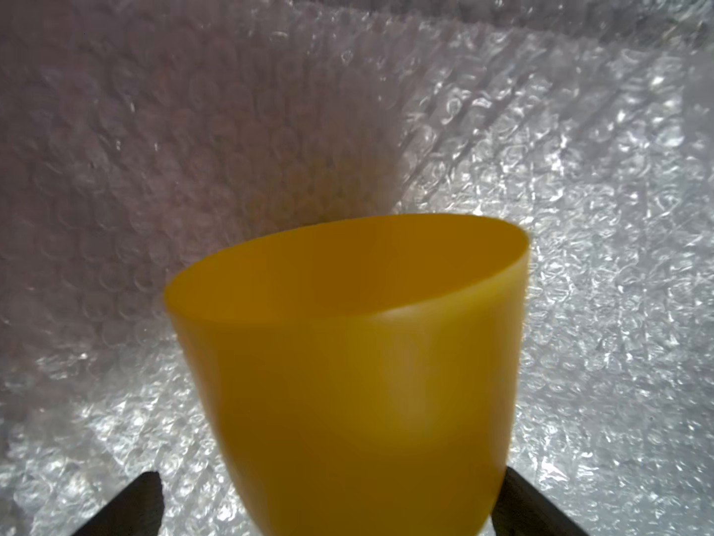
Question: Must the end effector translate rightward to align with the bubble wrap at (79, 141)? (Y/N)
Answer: N

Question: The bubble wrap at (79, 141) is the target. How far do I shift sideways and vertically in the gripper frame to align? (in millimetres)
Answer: Shift 77 mm left and 81 mm up.

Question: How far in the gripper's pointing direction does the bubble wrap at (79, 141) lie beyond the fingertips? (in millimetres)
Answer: About 51 mm, forward only.

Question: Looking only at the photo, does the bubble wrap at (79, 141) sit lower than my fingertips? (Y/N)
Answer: N.

